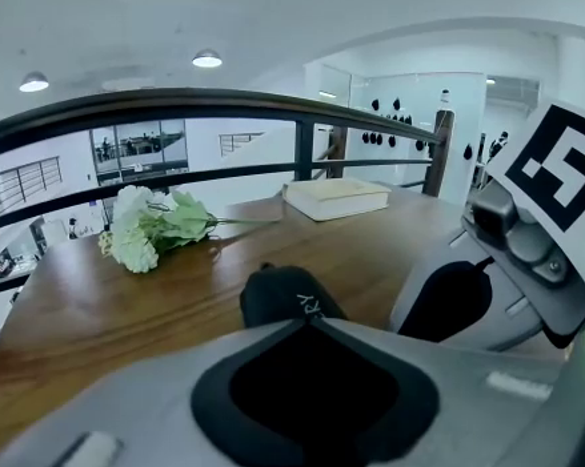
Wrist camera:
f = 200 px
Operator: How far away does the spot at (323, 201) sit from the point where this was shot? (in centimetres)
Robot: 36.5 cm
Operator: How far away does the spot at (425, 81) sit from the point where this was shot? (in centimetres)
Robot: 266.8 cm
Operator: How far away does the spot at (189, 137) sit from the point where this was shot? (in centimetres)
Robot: 501.8 cm
